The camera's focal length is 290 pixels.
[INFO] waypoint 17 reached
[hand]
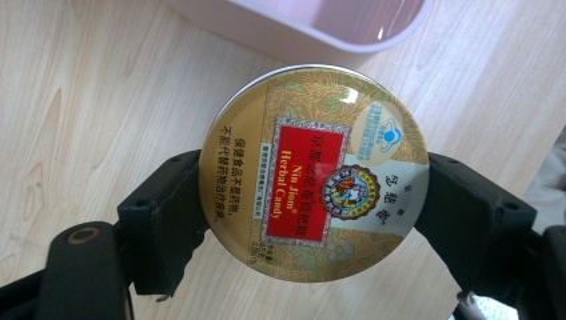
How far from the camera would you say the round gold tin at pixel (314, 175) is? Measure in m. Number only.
0.085
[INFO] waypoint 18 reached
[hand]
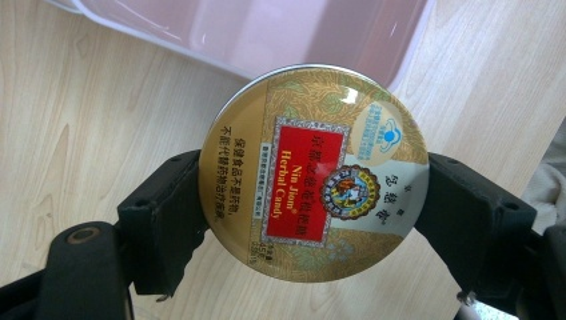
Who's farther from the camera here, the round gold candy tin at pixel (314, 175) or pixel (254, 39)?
pixel (254, 39)
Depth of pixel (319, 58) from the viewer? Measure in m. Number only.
0.244
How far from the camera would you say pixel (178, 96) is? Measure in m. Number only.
0.260
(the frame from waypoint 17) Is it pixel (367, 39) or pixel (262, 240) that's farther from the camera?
pixel (367, 39)
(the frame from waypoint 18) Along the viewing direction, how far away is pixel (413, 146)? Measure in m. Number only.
0.084
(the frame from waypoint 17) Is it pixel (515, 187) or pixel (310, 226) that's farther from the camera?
pixel (515, 187)
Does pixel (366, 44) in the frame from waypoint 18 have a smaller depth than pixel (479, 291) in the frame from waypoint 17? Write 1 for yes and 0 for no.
0
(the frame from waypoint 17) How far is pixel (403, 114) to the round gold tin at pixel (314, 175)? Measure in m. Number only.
0.031
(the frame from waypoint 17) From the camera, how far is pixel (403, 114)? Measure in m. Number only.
0.082
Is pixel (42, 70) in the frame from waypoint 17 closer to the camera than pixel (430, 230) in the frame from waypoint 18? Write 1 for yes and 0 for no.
0
